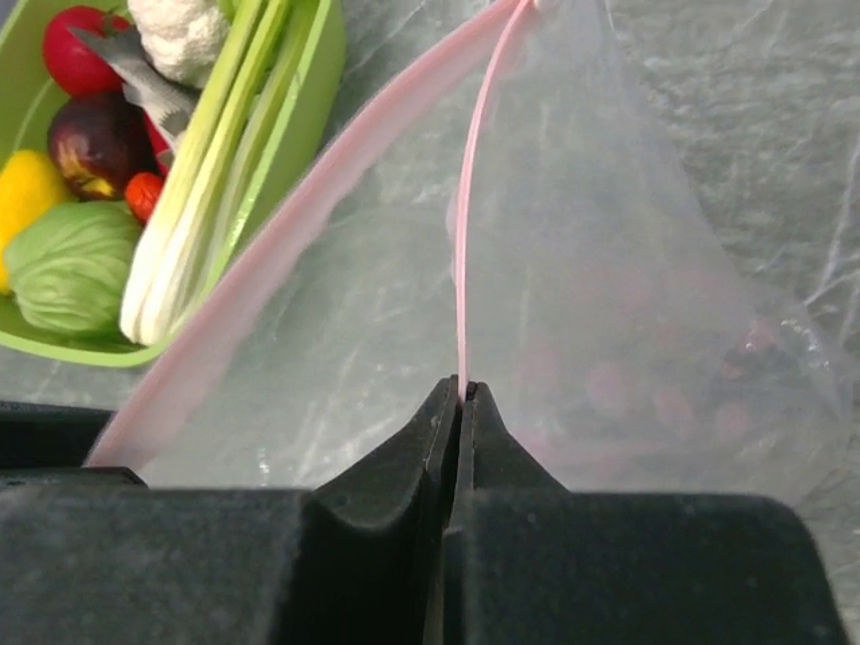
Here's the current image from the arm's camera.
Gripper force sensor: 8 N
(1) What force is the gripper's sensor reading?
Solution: The gripper's force sensor reads 8 N.
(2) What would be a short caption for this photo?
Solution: Robot gripper at work beside a bowl of produce
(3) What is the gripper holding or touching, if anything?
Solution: The pink edge of a clear plastic bag
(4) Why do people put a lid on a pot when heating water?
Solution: A lid keeps the heat in, so the water boils sooner.
(5) Would the green cabbage near (73, 262) go between two walls 0.19 meters apart? Return a boolean.
Solution: true
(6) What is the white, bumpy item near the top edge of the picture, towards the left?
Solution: A cauliflower
